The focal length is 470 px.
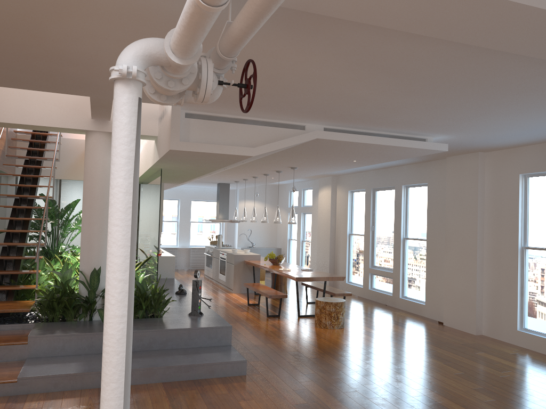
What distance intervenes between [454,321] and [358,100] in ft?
15.1

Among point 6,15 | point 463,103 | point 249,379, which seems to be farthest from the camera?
point 249,379

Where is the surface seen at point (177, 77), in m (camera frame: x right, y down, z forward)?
(-0.40, -0.54, 1.99)

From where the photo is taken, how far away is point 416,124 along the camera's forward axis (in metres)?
5.23

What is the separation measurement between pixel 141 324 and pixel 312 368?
198 cm

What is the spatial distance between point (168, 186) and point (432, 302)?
596 centimetres

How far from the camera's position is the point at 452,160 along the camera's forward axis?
7.55 metres

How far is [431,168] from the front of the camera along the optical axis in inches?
323

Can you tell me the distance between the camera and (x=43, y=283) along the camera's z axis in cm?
682

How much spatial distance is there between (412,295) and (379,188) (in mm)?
2313

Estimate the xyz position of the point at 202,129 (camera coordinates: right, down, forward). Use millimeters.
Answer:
(-736, -786, 4963)

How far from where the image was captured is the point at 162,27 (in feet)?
9.10

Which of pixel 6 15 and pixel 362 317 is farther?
pixel 362 317

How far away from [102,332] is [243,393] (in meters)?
1.67

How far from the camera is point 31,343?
470 cm

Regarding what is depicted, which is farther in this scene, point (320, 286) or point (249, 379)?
point (320, 286)

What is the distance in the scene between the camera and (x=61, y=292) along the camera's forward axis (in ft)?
18.1

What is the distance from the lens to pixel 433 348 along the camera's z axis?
6.14m

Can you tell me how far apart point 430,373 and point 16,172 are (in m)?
8.06

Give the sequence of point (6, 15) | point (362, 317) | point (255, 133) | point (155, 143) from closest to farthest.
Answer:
1. point (6, 15)
2. point (255, 133)
3. point (155, 143)
4. point (362, 317)

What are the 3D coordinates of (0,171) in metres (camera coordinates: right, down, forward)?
(-4.61, -0.55, 8.00)

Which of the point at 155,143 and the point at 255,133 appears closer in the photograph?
the point at 255,133

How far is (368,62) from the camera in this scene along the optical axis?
327 centimetres
